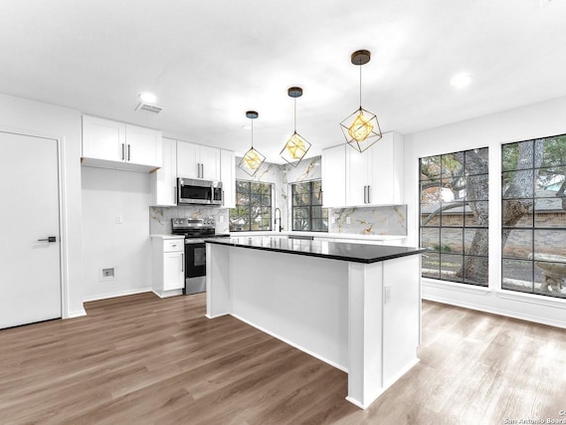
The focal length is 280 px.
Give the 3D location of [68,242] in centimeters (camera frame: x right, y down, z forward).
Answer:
(-254, 36, 349)

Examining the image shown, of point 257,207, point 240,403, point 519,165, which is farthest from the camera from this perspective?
point 257,207

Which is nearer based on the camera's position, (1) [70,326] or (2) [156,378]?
(2) [156,378]

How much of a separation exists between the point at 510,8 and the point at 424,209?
2.90 meters

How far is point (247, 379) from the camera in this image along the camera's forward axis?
206 centimetres

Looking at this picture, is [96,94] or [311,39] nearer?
[311,39]

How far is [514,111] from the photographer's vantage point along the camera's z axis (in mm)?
3318

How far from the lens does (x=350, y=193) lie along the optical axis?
4.72 meters

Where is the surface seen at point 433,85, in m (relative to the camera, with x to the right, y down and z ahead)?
(1.48, -1.25, 2.75)

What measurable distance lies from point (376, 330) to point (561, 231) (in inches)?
113

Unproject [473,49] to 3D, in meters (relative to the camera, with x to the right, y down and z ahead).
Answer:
(1.49, -1.27, 2.16)

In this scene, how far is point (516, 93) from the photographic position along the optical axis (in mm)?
2897

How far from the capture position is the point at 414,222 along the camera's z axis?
14.1 ft

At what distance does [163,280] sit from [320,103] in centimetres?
327

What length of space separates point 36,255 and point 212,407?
9.49ft

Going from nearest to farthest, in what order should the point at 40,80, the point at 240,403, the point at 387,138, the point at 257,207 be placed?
1. the point at 240,403
2. the point at 40,80
3. the point at 387,138
4. the point at 257,207

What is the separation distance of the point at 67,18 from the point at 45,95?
1.61 metres

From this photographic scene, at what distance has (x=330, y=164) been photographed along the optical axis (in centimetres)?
504

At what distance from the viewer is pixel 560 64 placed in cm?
235

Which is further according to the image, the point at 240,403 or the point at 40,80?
the point at 40,80

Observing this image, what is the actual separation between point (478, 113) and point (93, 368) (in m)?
4.81

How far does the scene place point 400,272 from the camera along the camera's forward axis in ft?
6.67

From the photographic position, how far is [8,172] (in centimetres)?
318
